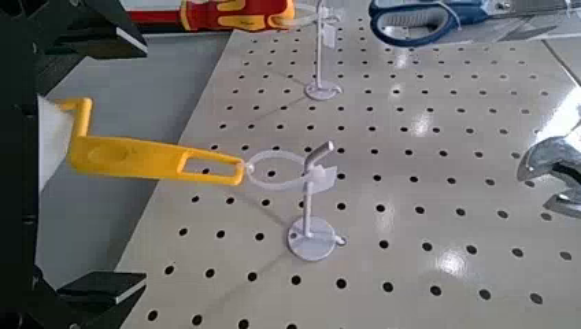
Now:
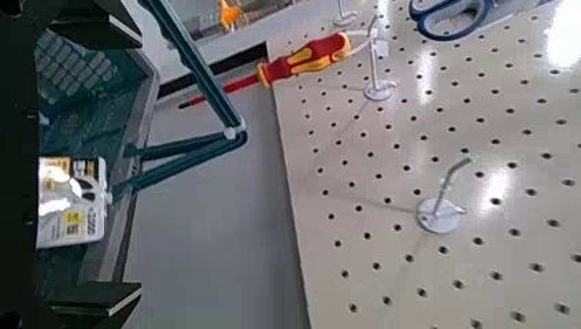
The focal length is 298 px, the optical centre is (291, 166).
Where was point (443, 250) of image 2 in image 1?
[296, 280]
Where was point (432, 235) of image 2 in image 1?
[293, 258]
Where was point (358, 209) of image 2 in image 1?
[229, 201]
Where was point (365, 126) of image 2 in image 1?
[287, 119]
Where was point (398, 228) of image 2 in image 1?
[259, 237]
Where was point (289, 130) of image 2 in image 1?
[209, 99]
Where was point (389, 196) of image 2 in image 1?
[270, 199]
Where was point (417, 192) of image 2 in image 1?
[301, 204]
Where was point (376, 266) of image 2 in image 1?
[209, 273]
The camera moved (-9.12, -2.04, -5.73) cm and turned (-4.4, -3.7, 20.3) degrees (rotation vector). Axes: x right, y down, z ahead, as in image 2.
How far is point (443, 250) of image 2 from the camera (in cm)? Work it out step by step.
In image 1: (296, 280)
Lens distortion: small
With the camera's turn undone = (296, 280) rotated by (4.4, 3.7, -20.3) degrees = (349, 244)
Disparity in x = 349 − 443 = -94 px
Pixels from centre = 349 − 291 = 58 px
Depth = (focal length × move right − pixels from centre × move ahead) ÷ disparity = (298 × (-9.12) − 58 × (-5.73)) ÷ (-94) = (-2717.76 − (-332.34)) ÷ (-94) = -2385.42 ÷ (-94) = 25.4 cm
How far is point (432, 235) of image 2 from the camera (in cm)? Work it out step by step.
In image 1: (293, 258)
Lens distortion: small
With the camera's turn undone = (293, 258) rotated by (4.4, 3.7, -20.3) degrees = (339, 225)
Disparity in x = 339 − 432 = -93 px
Pixels from centre = 339 − 291 = 48 px
Depth = (focal length × move right − pixels from centre × move ahead) ÷ disparity = (298 × (-9.12) − 48 × (-5.73)) ÷ (-93) = (-2717.76 − (-275.04)) ÷ (-93) = -2442.72 ÷ (-93) = 26.3 cm
